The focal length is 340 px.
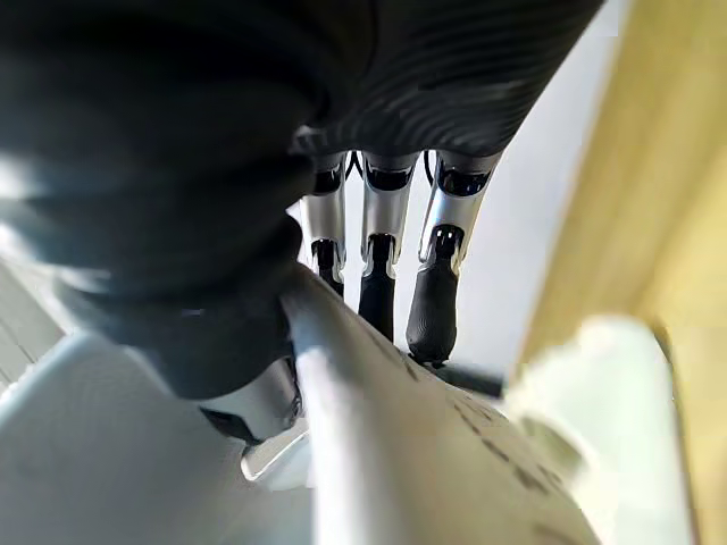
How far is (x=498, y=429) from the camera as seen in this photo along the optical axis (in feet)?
0.266

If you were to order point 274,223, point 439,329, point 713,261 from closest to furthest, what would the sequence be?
1. point 274,223
2. point 439,329
3. point 713,261

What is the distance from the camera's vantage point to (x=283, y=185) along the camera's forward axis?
55 mm

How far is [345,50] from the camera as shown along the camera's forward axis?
1.86 inches

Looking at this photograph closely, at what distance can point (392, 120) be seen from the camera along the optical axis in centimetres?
6.9

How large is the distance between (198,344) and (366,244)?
112mm

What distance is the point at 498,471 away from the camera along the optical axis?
67 mm

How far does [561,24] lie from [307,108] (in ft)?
0.144

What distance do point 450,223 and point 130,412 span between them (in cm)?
12.0

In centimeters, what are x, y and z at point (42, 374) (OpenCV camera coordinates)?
(-5.5, 1.6, 6.0)

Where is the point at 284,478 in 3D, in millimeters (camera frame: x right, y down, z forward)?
(-14, 41, 72)

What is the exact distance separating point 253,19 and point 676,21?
22.4cm

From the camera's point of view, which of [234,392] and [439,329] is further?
[439,329]

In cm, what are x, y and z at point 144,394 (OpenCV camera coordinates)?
(-3.8, 2.0, 6.1)

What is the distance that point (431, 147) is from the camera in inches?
3.24

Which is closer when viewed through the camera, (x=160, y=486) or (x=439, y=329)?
(x=160, y=486)

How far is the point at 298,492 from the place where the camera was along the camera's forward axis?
70mm

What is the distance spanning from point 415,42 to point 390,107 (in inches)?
0.57

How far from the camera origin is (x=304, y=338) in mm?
64

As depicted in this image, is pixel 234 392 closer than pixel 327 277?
Yes

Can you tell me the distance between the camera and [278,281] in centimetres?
6.3

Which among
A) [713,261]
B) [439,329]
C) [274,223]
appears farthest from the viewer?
[713,261]

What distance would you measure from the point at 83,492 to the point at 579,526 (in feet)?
0.334
